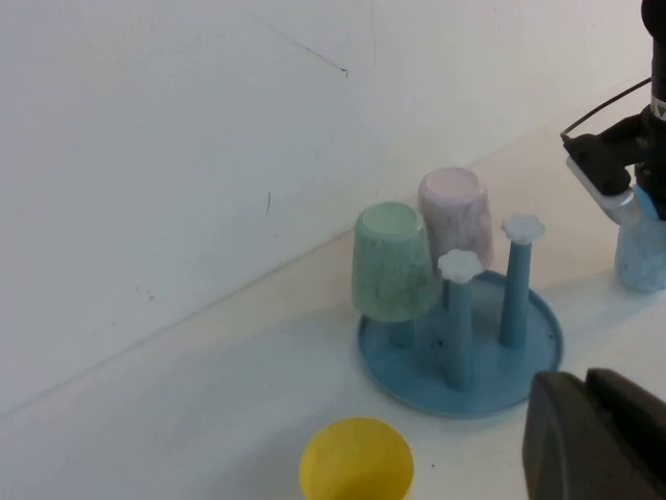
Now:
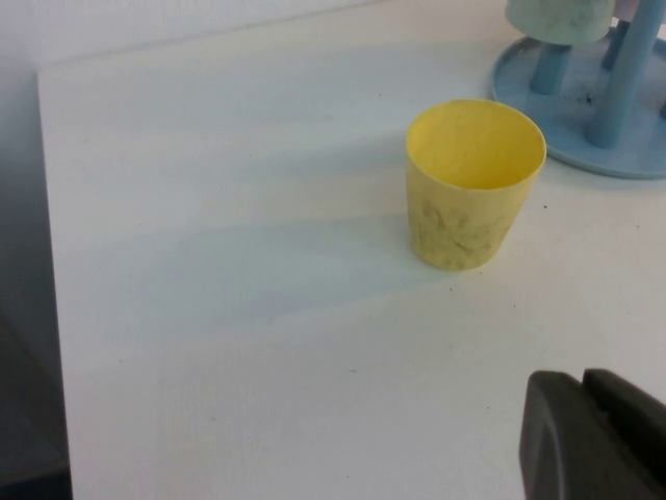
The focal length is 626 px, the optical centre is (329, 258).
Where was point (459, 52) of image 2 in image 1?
[326, 322]
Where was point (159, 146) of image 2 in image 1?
out of view
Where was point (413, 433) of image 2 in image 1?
out of view
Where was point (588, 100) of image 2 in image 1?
[439, 343]
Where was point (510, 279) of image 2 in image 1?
out of view
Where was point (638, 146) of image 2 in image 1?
[489, 379]
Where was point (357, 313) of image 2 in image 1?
out of view
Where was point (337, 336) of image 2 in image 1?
out of view
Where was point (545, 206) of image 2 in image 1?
[433, 465]
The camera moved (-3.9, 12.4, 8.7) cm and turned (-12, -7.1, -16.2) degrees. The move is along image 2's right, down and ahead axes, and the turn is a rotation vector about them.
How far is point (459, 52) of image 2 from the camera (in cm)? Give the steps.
Match in image 1: (326, 322)
Lens distortion: small
Without the rotation = (326, 322) rotated by (12, 7.1, 16.2) degrees = (404, 200)
Shift in y = 200 - 52 = 148 px
Pixels from centre = 200 - 258 = -58 px
Depth = (focal length · move down - pixels from centre · move ahead) / shift = (626 · 12.4 - (-58) · 8.7) / 148 = (7762.4 - (-504.6)) / 148 = 8267 / 148 = 55.9 cm
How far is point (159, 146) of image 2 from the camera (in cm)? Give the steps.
Match in image 1: out of view, so can't triangulate
Depth ≈ 49.4 cm
